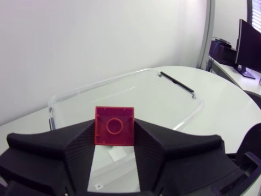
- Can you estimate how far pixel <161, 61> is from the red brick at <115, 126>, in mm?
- Estimated: 820 mm.
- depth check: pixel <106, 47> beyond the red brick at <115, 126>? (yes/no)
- Yes.
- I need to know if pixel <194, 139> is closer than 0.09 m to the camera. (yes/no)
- Yes.
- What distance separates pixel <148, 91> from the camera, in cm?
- Its depth is about 36.2 cm.
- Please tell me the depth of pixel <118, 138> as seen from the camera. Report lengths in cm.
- Its depth is about 9.6 cm.
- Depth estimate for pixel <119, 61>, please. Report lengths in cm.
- 59.1 cm or so.
